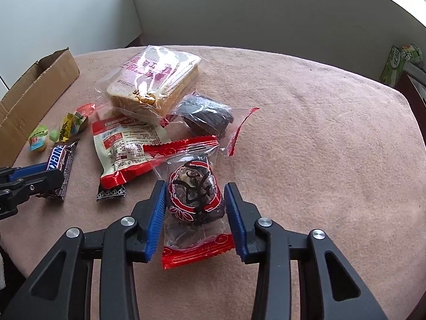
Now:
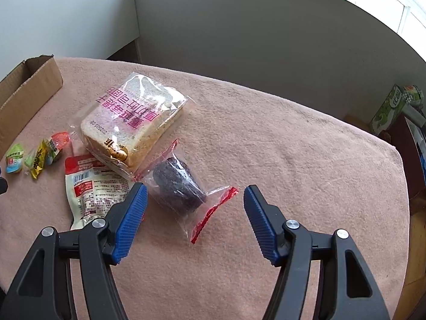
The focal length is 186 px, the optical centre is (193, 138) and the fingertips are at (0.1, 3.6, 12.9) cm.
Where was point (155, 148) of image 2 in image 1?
[178, 99]
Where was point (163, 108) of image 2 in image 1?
[181, 65]
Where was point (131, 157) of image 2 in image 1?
[159, 101]
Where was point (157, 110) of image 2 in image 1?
[176, 66]
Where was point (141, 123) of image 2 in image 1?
[163, 77]
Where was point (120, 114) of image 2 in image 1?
[144, 73]
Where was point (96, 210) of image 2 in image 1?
[127, 155]
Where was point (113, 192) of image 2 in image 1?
[142, 139]
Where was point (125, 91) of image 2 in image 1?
[145, 58]
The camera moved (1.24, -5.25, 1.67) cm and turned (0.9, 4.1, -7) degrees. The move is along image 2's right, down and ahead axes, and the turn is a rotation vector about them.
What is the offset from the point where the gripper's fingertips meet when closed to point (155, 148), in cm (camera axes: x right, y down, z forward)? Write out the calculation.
Match in image 1: (178, 99)
Lens distortion: small
With the camera's turn undone = (178, 99) rotated by (-0.9, -4.1, 7) degrees = (169, 99)
Shift in y = 99 − 148 = -49 px
Pixels from centre = 99 − 138 = -39 px
Depth = (focal length × move down − pixels from centre × move ahead) / shift = (186 × (-5.25) − (-39) × 1.67) / (-49) = (-976.5 − (-65.13)) / (-49) = -911.37 / (-49) = 18.6 cm
Right of the camera = (x − centre x) × depth / focal length = (155 − 193) × 18.6 / 186 = -3.8 cm
Down from the camera = (y − centre y) × depth / focal length = (148 − 138) × 18.6 / 186 = 1.0 cm
From the fingertips = (right, down, depth) − fingertips = (-3.8, 1.0, 18.6) − (0.1, 3.6, 12.9) = (-3.9, -2.6, 5.7) cm
If I closed now, would that point be between the fingertips? no
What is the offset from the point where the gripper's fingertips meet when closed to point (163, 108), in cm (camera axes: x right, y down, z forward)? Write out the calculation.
Match in image 1: (181, 65)
Lens distortion: too large to triangulate
Estimated depth ≈ 18.7 cm
Right of the camera = (x − centre x) × depth / focal length = (163 − 193) × 18.7 / 186 = -3.0 cm
Down from the camera = (y − centre y) × depth / focal length = (108 − 138) × 18.7 / 186 = -3.0 cm
From the fingertips = (right, down, depth) − fingertips = (-3.0, -3.0, 18.7) − (0.1, 3.6, 12.9) = (-3.1, -6.6, 5.8) cm
If I closed now, would that point be between the fingertips? no
